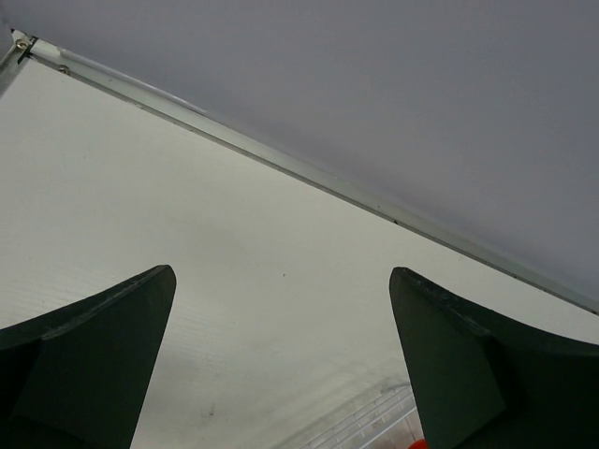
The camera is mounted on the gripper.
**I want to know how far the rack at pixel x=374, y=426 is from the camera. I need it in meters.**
0.415 m from the camera.

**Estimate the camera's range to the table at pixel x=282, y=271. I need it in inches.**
16.7 in.

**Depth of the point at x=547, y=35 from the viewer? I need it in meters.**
Roughly 0.277 m from the viewpoint.

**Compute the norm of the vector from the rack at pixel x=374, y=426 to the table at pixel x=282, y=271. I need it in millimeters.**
Best guess: 206 mm.

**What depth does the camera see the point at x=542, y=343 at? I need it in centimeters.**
Estimated at 6.9 cm.

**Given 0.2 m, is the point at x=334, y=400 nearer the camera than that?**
no

